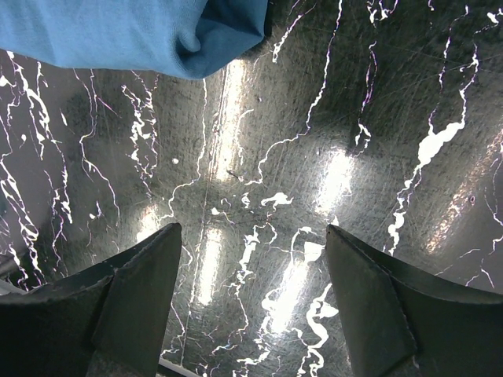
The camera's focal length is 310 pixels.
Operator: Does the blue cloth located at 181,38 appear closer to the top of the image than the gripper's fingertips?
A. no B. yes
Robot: B
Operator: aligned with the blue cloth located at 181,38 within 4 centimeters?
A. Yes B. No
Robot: B
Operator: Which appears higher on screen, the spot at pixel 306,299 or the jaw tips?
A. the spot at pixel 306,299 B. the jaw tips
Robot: B
